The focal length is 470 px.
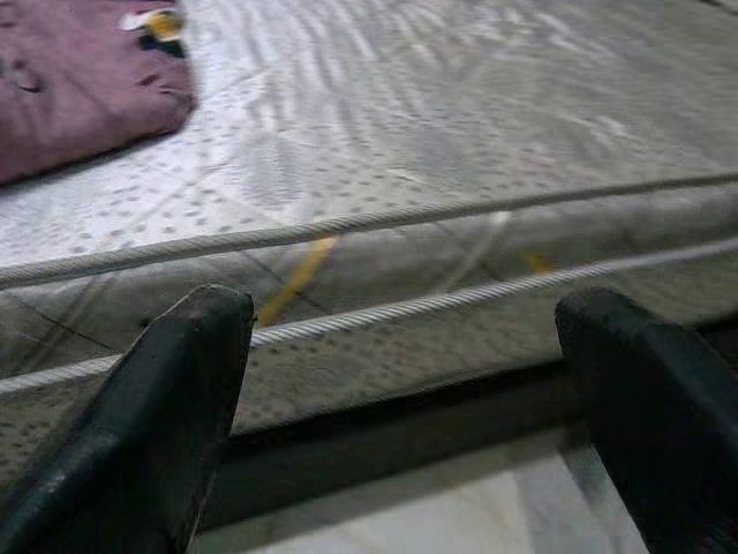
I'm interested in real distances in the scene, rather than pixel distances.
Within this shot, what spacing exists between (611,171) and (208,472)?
1.450 ft

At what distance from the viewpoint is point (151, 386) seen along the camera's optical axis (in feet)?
0.199

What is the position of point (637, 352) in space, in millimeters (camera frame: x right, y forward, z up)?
(42, 73, -12)

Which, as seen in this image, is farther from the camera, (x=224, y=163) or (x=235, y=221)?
(x=224, y=163)

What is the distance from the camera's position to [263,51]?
53.9cm

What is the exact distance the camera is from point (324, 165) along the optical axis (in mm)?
387

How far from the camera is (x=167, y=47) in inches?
18.78

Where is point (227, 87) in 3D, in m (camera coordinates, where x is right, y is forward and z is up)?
(-0.143, 0.469, 0.186)

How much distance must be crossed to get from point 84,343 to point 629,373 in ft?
1.023

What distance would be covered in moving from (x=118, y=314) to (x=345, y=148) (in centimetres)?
22.4

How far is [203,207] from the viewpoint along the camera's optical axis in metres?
0.334

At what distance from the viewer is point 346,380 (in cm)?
40.6

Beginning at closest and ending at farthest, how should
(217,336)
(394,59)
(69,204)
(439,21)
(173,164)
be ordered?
(217,336) → (69,204) → (173,164) → (394,59) → (439,21)

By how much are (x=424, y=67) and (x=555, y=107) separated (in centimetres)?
15.5

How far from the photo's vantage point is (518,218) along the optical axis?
370mm

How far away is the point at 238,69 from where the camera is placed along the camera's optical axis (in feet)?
1.637

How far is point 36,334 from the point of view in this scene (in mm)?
282

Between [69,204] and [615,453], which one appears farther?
[69,204]

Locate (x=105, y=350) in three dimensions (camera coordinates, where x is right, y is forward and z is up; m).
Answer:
(-0.170, 0.301, -0.049)

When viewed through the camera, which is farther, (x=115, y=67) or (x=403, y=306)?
(x=115, y=67)

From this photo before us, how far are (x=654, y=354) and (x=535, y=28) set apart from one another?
2.449 feet

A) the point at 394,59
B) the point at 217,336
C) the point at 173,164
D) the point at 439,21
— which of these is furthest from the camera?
the point at 439,21

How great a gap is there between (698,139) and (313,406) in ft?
1.553
